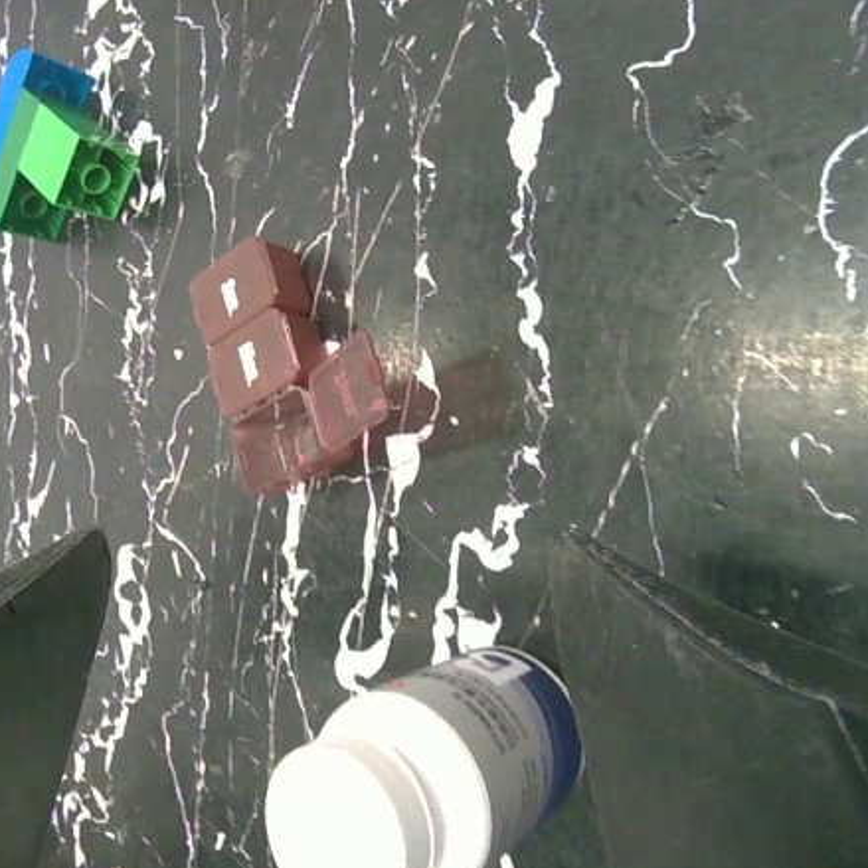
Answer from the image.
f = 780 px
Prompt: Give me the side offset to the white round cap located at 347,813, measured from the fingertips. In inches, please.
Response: Right by 0.2 in

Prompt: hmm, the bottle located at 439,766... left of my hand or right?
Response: Right

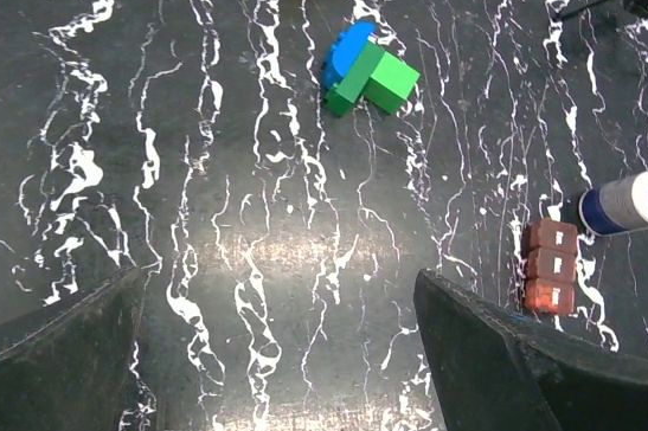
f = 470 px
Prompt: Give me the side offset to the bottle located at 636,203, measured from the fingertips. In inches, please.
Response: Right by 12.3 in

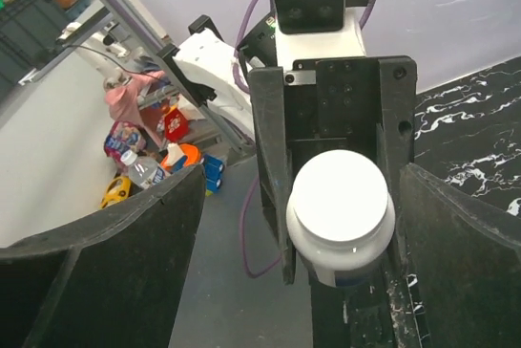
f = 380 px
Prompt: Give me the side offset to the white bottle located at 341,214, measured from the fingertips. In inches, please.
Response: Right by 0.6 in

